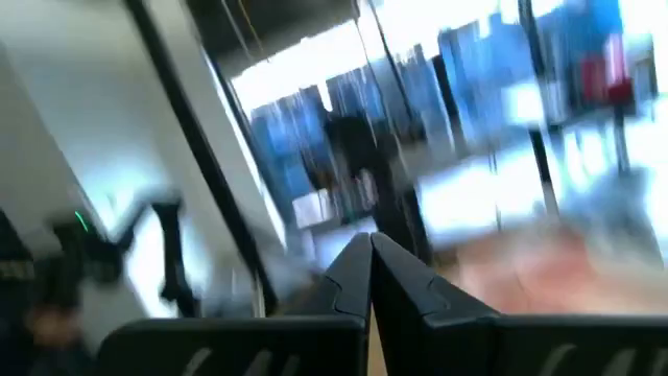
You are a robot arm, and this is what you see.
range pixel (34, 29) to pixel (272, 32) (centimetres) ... 149.6
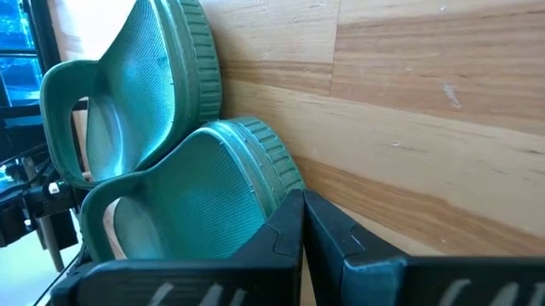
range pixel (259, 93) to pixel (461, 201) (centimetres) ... 9.3
